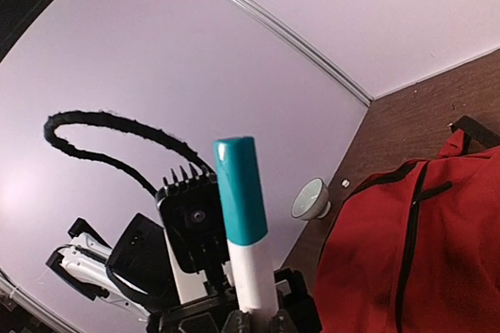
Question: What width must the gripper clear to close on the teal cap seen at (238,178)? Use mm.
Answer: 11 mm.

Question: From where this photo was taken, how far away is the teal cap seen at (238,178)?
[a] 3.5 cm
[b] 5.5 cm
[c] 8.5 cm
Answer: [c] 8.5 cm

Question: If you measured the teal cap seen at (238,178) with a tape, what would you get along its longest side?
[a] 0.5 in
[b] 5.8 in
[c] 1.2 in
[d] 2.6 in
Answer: [c] 1.2 in

